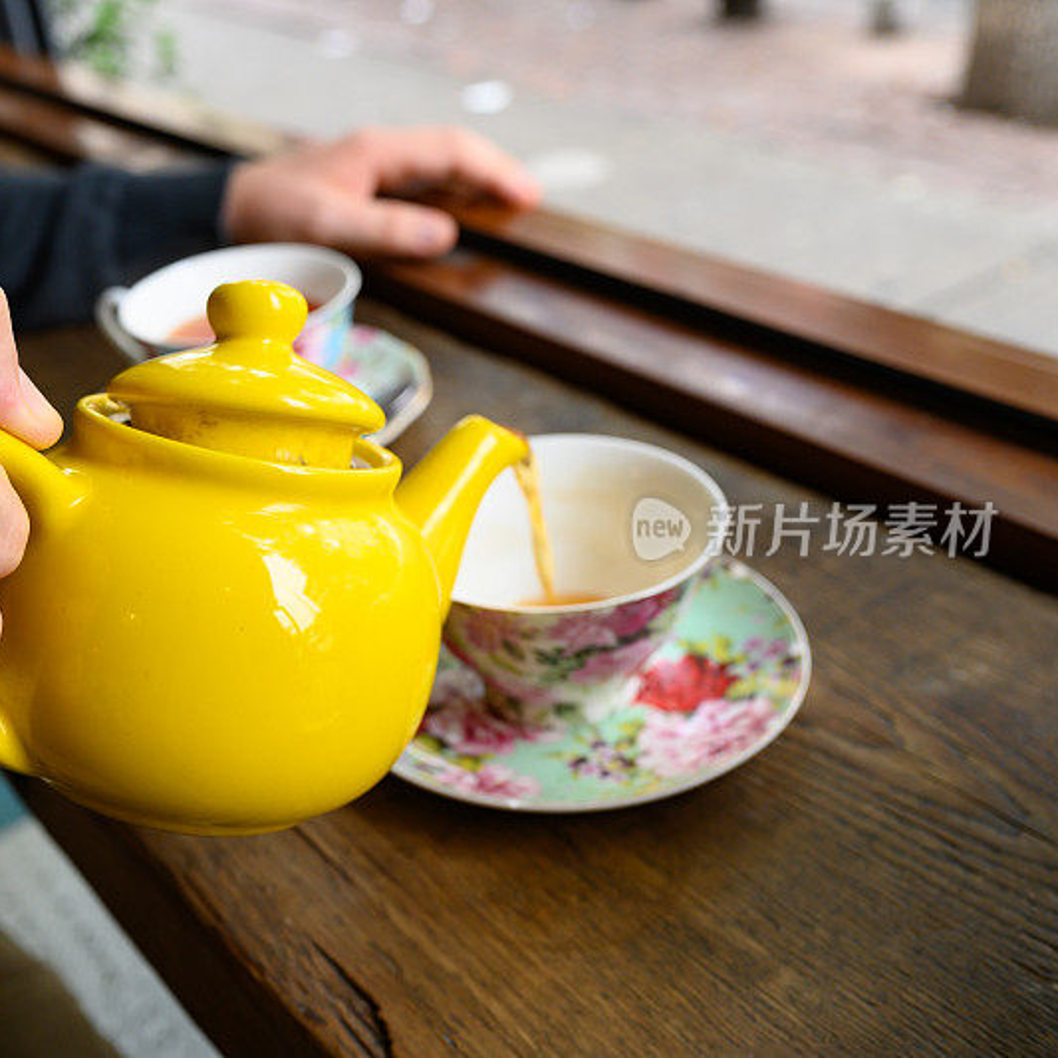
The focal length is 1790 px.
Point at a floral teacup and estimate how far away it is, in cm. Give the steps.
Location: (598, 558)
Endpoints: (491, 707), (667, 453)
Apparent span = sqrt((667 - 491)**2 + (707 - 453)**2) = 309 px
Actual span ~ 9.7 cm
Depth = focal length * actual span / apparent span = 1790 * 9.7 / 309 = 56.2 cm
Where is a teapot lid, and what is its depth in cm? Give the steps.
Location: (251, 386)
Endpoints: (118, 376), (382, 411)
Apparent span = sqrt((382 - 118)**2 + (411 - 376)**2) = 266 px
Actual span ~ 6.4 cm
Depth = focal length * actual span / apparent span = 1790 * 6.4 / 266 = 43.1 cm
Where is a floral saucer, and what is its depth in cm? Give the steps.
Location: (636, 739)
Endpoints: (413, 783), (806, 652)
Apparent span = sqrt((806 - 413)**2 + (783 - 652)**2) = 414 px
Actual span ~ 12.5 cm
Depth = focal length * actual span / apparent span = 1790 * 12.5 / 414 = 54.0 cm
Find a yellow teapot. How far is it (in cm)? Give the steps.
Location: (223, 586)
Endpoints: (68, 794), (366, 401)
Apparent span = sqrt((366 - 68)**2 + (794 - 401)**2) = 493 px
Actual span ~ 11.6 cm
Depth = focal length * actual span / apparent span = 1790 * 11.6 / 493 = 42.1 cm
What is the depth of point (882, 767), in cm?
51.9
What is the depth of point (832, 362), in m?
0.734
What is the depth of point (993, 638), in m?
0.569
